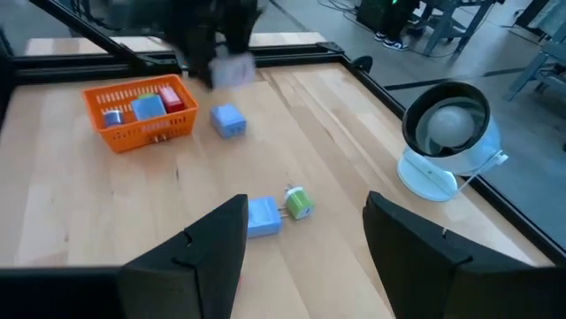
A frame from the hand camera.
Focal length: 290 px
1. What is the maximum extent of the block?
roughly 0.050 m
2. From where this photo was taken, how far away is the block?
roughly 0.302 m
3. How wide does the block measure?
roughly 0.032 m
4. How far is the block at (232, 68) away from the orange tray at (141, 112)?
roughly 0.219 m
